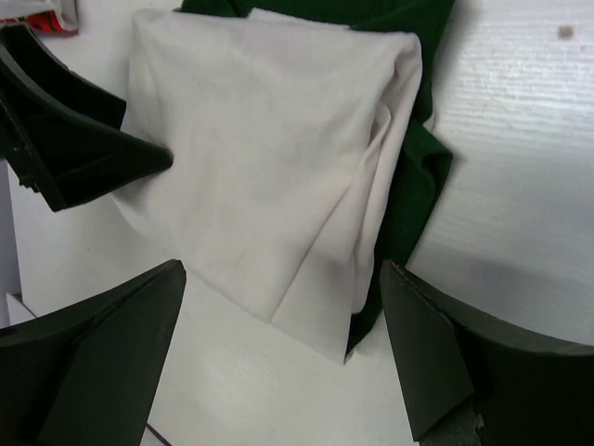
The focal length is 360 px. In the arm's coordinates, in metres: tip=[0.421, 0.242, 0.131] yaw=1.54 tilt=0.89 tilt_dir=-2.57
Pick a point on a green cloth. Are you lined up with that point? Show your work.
Green cloth: pixel (423, 162)
Where the gripper would land, going straight down: (365, 236)
Gap right in the picture: about 0.026 m
Gap up in the picture: about 0.044 m
Picture right, in the arm's axes = (cos(yaw), sin(yaw)) = (cos(1.54), sin(1.54)) = (0.031, 1.000)
Picture up, in the arm's axes = (-sin(yaw), cos(yaw)) = (-1.000, 0.031)
Move = gap right * picture right + gap up * picture up = 0.026 * (0.031, 1.000) + 0.044 * (-1.000, 0.031) = (-0.043, 0.027) m
Target = tip + move = (0.421, 0.242) + (-0.043, 0.027) = (0.378, 0.269) m
Length of the move = sqrt((-0.043)^2 + 0.027^2) = 0.051 m
Lined up (within 0.02 m)? 0.051 >= 0.02, so no
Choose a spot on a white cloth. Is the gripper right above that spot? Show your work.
White cloth: pixel (281, 118)
Where the gripper would land, going straight down: (365, 236)
Gap right in the picture: about -0.048 m
Gap up in the picture: about 0.068 m
Picture right, in the arm's axes = (cos(yaw), sin(yaw)) = (cos(1.54), sin(1.54)) = (0.031, 1.000)
Picture up, in the arm's axes = (-sin(yaw), cos(yaw)) = (-1.000, 0.031)
Move = gap right * picture right + gap up * picture up = -0.048 * (0.031, 1.000) + 0.068 * (-1.000, 0.031) = (-0.069, -0.046) m
Target = tip + move = (0.421, 0.242) + (-0.069, -0.046) = (0.352, 0.196) m
Length of the move = sqrt((-0.069)^2 + (-0.046)^2) = 0.083 m
Lined up (within 0.02 m)? 0.083 >= 0.02, so no
